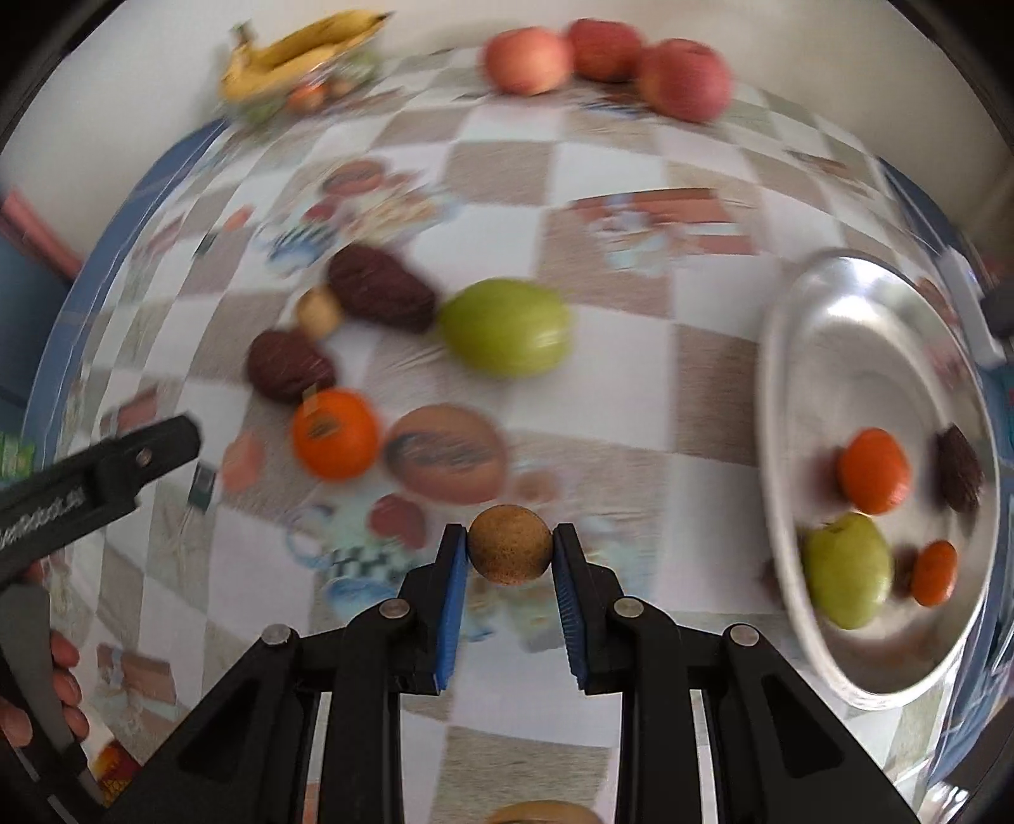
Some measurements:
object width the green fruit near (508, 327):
4.8 cm
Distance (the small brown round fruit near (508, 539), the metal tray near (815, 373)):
16.9 cm
